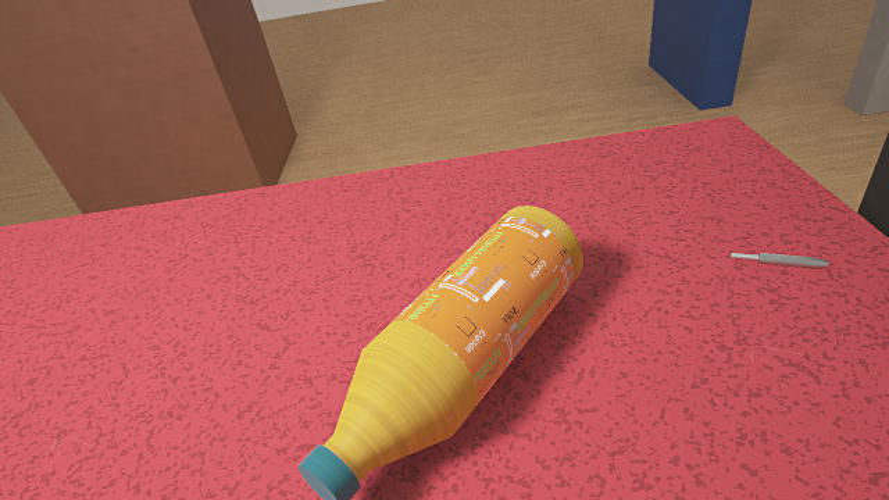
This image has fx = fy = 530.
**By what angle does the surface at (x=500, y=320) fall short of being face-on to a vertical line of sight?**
Approx. 54 deg

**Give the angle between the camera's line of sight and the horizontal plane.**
Approx. 37 deg

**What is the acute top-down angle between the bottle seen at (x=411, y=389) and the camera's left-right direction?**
Approx. 53 deg

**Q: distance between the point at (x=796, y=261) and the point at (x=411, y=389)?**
Approx. 11 inches

